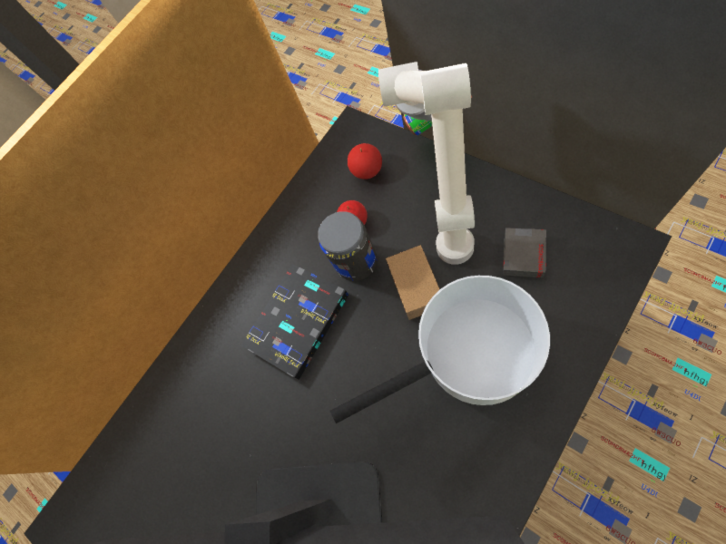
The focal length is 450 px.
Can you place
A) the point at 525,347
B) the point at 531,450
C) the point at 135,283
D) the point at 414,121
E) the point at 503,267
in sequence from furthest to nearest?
the point at 135,283
the point at 414,121
the point at 503,267
the point at 525,347
the point at 531,450

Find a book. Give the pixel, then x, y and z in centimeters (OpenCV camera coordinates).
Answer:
(295, 321), at (-13.2, 9.6, 87.1)

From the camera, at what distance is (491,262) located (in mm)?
865

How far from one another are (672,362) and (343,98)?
1682 millimetres

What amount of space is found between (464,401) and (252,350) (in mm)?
406

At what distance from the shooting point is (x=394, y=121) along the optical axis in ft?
6.527

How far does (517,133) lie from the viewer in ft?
3.738

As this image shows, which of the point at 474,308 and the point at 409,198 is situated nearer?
the point at 474,308

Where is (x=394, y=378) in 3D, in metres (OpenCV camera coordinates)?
(0.049, 0.167, 0.699)

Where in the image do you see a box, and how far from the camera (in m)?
(413, 280), 0.831 m

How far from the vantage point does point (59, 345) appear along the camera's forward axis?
37.53 inches

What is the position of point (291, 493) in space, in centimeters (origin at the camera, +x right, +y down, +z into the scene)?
(-12.3, 38.4, 77.3)

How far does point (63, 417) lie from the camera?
1.056 meters

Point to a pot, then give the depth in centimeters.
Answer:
(473, 344), 81.0 centimeters

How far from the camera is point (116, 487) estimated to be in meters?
0.849

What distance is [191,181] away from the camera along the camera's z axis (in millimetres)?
1045

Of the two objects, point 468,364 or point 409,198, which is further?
point 409,198

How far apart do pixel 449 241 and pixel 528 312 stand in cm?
18.5

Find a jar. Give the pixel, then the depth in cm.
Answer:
(348, 246), 78.0 cm

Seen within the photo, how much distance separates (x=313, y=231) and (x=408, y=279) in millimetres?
257

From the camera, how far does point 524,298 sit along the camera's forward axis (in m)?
0.734
